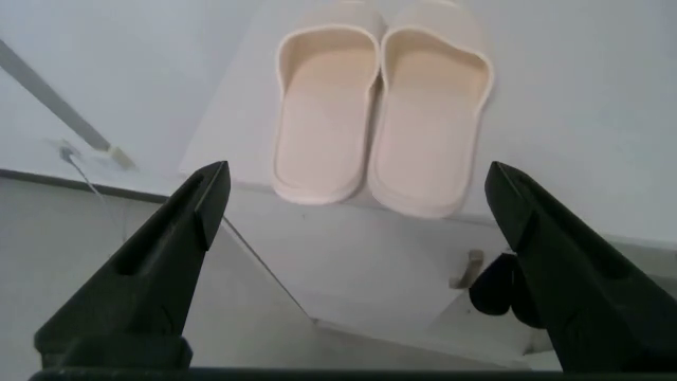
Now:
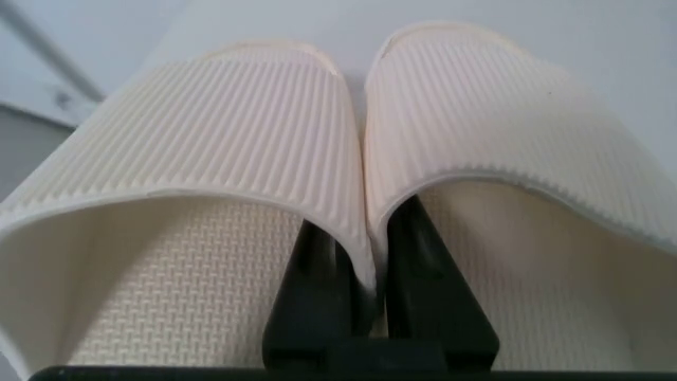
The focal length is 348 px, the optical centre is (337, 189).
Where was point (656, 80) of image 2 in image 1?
[577, 49]
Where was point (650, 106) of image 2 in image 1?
[576, 65]
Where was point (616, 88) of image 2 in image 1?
[553, 57]
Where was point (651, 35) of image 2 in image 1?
[569, 22]
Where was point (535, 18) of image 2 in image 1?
[493, 19]
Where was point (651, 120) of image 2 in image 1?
[578, 73]
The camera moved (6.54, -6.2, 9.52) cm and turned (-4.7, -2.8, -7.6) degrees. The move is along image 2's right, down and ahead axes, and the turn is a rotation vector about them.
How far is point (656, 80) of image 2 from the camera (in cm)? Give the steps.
In image 1: (577, 49)
Lens distortion: small
Corrected for the turn = (577, 49) rotated by (4.7, 2.8, 7.6) degrees = (632, 46)
Shift in y = 46 - 80 = -34 px
Pixels from centre = 46 - 189 = -143 px
Depth = (focal length · move down - pixels from centre · move ahead) / shift = (348 · (-6.2) - (-143) · 9.52) / (-34) = (-2157.6 - (-1361.36)) / (-34) = -796.24 / (-34) = 23.4 cm
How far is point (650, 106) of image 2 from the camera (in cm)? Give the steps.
In image 1: (576, 65)
Lens distortion: small
Corrected for the turn = (576, 65) rotated by (4.7, 2.8, 7.6) degrees = (627, 63)
Shift in y = 63 - 106 = -43 px
Pixels from centre = 63 - 189 = -126 px
Depth = (focal length · move down - pixels from centre · move ahead) / shift = (348 · (-6.2) - (-126) · 9.52) / (-43) = (-2157.6 - (-1199.52)) / (-43) = -958.08 / (-43) = 22.3 cm
